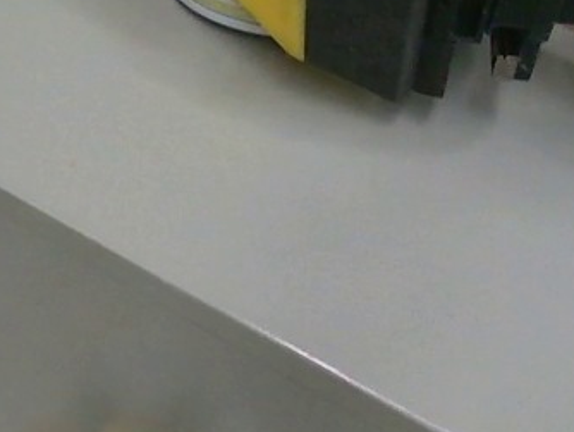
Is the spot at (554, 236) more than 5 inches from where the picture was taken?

Yes

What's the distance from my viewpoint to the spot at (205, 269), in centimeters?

Around 17.0 centimeters

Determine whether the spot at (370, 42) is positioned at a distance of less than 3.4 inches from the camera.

No

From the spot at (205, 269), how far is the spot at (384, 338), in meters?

Around 0.049 meters

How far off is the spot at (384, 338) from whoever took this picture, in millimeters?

Around 171 millimeters

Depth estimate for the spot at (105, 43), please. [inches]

Around 8.5 inches

